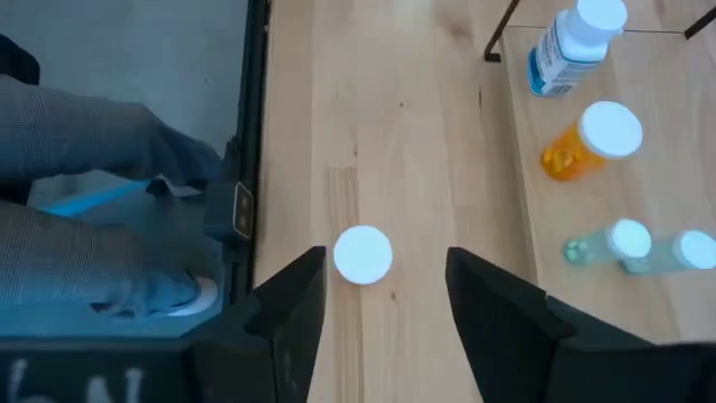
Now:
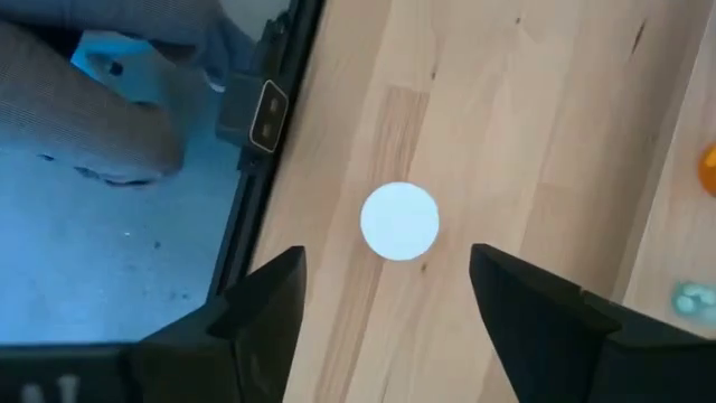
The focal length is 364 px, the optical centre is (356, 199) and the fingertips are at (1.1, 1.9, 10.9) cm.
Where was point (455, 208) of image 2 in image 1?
[401, 241]
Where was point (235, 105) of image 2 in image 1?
[215, 207]
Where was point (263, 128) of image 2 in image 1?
[240, 219]
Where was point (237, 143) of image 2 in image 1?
[220, 238]
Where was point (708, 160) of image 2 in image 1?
[545, 158]
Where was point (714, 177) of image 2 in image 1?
[552, 167]
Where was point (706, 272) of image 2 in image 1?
[580, 227]
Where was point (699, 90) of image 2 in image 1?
[522, 119]
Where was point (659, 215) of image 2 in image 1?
[533, 204]
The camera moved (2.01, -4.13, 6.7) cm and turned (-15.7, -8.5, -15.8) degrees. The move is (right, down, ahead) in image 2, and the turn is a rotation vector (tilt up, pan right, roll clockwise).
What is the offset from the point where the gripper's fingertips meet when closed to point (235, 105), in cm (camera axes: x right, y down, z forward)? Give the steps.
Same point in image 1: (215, 207)
Lens distortion: small
Without the rotation = (215, 207) rotated by (15.7, 8.5, 15.8) degrees = (286, 76)
Parallax in x = 286 - 235 = 51 px
Pixels from centre = 286 - 356 = -70 px
Depth = (focal length × move right - pixels from centre × move ahead) / parallax = (364 × 2.01 - (-70) × 6.7) / 51 = (731.64 - (-469)) / 51 = 1200.64 / 51 = 23.5 cm
Right of the camera = (x - centre x) × depth / focal length = (235 - 356) × 23.5 / 364 = -7.8 cm
Down from the camera = (y - centre y) × depth / focal length = (105 - 199) × 23.5 / 364 = -6.1 cm
Offset = (right, down, depth) - fingertips = (-7.8, -6.1, 23.5) - (1.1, 1.9, 10.9) = (-8.9, -8.0, 12.6) cm
Between the fingers? no
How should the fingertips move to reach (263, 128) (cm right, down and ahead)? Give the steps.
Same point in image 1: (240, 219)
Lens distortion: small
Without the rotation = (240, 219) rotated by (15.7, 8.5, 15.8) degrees = (307, 95)
Parallax in x = 307 - 263 = 44 px
Pixels from centre = 307 - 356 = -49 px
Depth = (focal length × move right - pixels from centre × move ahead) / parallax = (364 × 2.01 - (-49) × 6.7) / 44 = (731.64 - (-328.3)) / 44 = 1059.94 / 44 = 24.1 cm
Right of the camera = (x - centre x) × depth / focal length = (263 - 356) × 24.1 / 364 = -6.2 cm
Down from the camera = (y - centre y) × depth / focal length = (128 - 199) × 24.1 / 364 = -4.7 cm
Offset = (right, down, depth) - fingertips = (-6.2, -4.7, 24.1) - (1.1, 1.9, 10.9) = (-7.3, -6.6, 13.2) cm
Between the fingers? no
